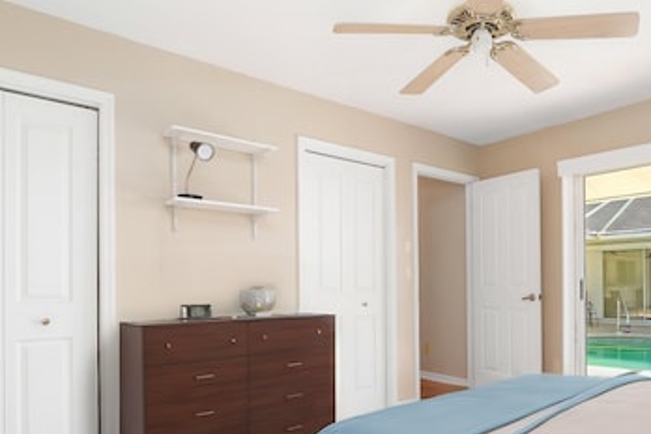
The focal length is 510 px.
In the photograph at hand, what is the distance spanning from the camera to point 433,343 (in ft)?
18.8

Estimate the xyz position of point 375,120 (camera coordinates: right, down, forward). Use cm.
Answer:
(46, -81, 454)

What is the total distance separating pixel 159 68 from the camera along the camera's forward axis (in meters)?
3.62

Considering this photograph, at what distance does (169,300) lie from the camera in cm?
343

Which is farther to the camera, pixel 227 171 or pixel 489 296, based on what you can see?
pixel 489 296

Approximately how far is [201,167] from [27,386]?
1590 millimetres

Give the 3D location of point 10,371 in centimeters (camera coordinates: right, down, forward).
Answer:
(-159, 83, 299)

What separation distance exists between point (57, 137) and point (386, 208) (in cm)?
236

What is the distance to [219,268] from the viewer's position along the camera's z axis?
3.64 metres

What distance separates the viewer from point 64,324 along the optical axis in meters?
3.16

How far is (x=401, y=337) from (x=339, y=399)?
0.78 meters

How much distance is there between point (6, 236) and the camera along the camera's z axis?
3078 mm

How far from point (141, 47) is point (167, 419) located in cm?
223

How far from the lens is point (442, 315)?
560 centimetres

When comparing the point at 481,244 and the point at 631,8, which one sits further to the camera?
the point at 481,244

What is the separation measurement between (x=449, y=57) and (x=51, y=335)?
261 centimetres

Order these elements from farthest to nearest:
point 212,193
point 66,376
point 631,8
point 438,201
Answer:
point 438,201, point 212,193, point 66,376, point 631,8

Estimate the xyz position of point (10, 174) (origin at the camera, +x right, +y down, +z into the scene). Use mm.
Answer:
(-1588, -185, 3135)

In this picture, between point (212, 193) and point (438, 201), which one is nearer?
point (212, 193)

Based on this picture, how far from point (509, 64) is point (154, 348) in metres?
2.38

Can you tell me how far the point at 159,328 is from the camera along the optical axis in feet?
9.48

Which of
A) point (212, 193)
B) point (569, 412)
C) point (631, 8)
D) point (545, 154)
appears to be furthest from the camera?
point (545, 154)

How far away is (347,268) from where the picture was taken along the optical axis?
13.9 ft
